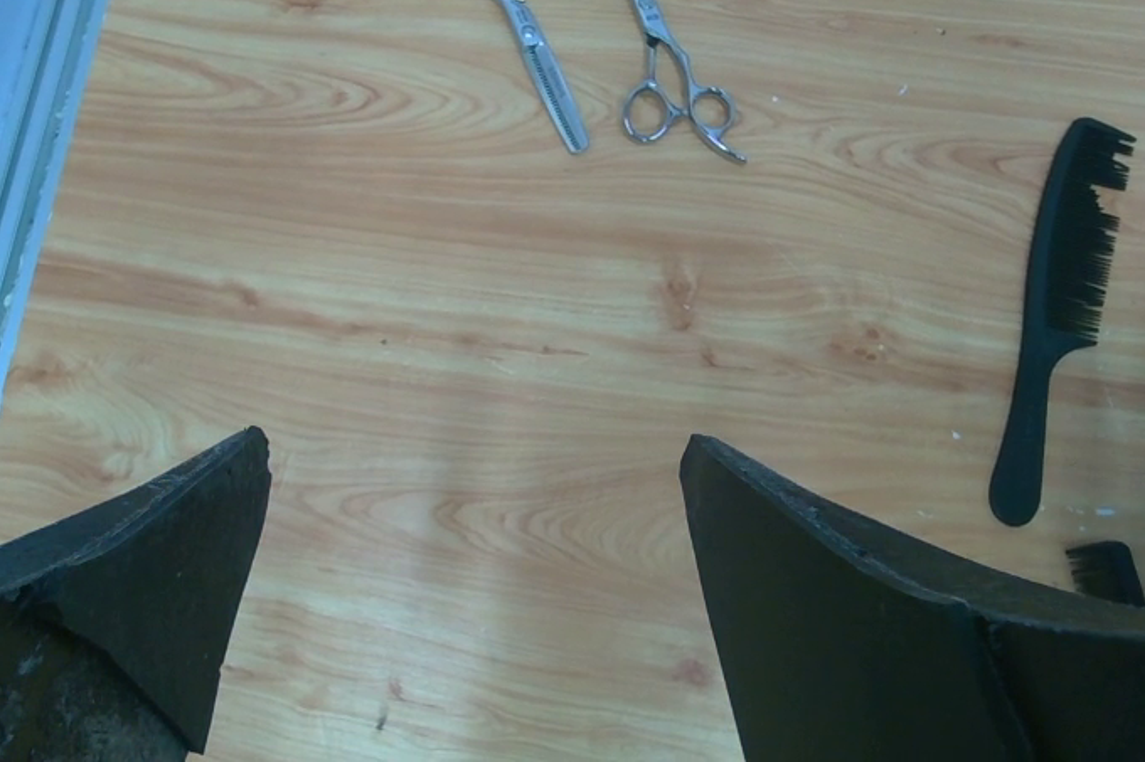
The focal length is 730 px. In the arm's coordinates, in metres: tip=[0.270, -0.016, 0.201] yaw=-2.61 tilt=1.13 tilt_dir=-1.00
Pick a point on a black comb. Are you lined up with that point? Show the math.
Black comb: at (1075, 231)
Going straight down, the gripper lands at: (499, 500)
Offset right in the picture ≈ 0.275 m
Offset up in the picture ≈ 0.130 m
Picture right, in the arm's axes = (cos(yaw), sin(yaw)) = (cos(-2.61), sin(-2.61)) = (-0.862, -0.507)
Picture up, in the arm's axes = (-sin(yaw), cos(yaw)) = (0.507, -0.862)
Move = offset right × picture right + offset up × picture up = 0.275 × (-0.862, -0.507) + 0.130 × (0.507, -0.862) = (-0.171, -0.251) m
New position = tip + move = (0.270, -0.016) + (-0.171, -0.251) = (0.099, -0.267) m
Length of the move = √((-0.171)² + (-0.251)²) = 0.304 m
Lined up (within 0.02 m)? 0.304 ≥ 0.02, so no
